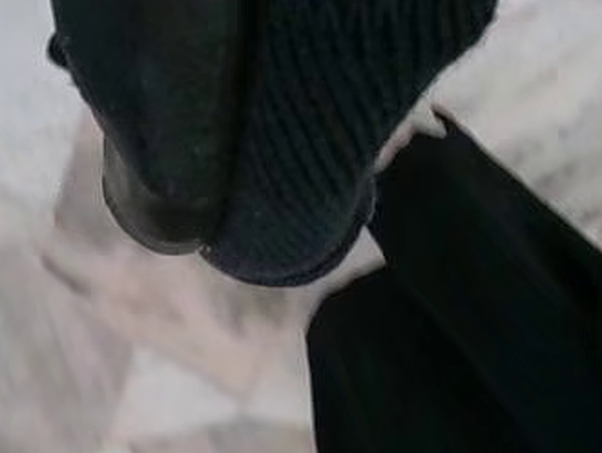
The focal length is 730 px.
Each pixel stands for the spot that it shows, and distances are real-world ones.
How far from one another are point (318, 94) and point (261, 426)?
3.169ft

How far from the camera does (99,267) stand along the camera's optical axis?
0.826 metres

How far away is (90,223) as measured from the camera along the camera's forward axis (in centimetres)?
79.8

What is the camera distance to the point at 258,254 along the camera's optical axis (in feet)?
0.268

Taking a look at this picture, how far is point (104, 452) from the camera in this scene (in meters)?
0.954

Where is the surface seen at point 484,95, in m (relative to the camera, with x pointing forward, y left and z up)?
(0.846, -0.197, 0.141)

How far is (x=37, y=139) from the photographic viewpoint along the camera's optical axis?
73.5cm

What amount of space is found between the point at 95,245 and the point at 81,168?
95 millimetres

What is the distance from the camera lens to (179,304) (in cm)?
87.5

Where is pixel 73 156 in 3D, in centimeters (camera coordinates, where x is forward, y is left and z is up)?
(75.5, 23.7, 7.5)

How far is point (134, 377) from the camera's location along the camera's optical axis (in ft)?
2.980

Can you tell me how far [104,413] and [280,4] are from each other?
0.928 meters

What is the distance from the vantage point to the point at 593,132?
0.901 metres

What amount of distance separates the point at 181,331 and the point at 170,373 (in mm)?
66

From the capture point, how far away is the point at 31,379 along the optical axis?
873 millimetres

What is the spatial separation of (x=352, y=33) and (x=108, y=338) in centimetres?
85.0

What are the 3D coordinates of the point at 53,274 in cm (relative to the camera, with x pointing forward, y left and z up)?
(81.5, 28.3, -5.4)
